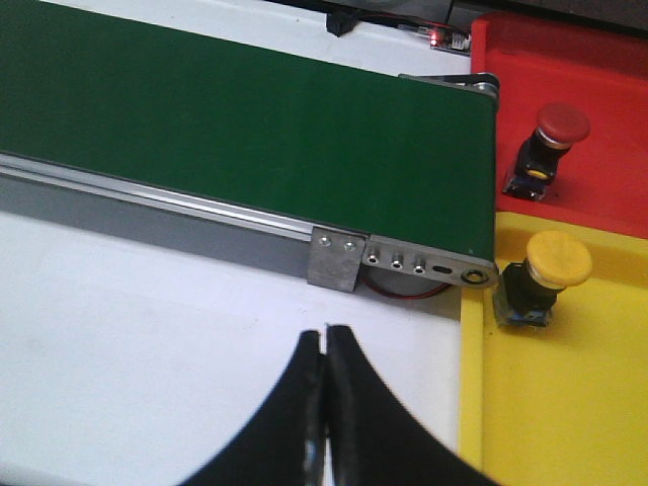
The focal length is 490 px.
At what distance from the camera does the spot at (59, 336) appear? 0.321 m
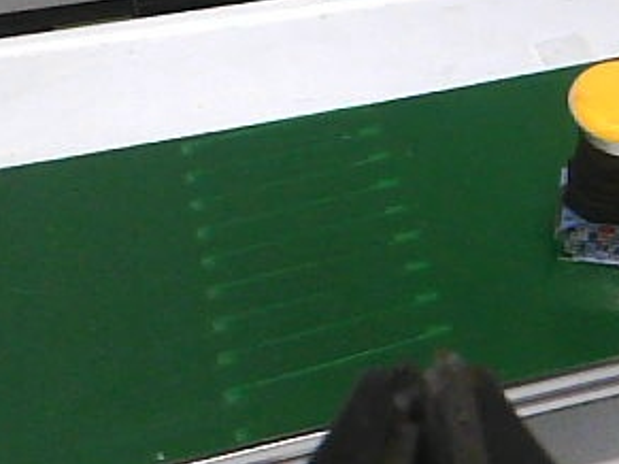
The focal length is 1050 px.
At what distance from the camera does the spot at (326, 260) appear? 0.390 m
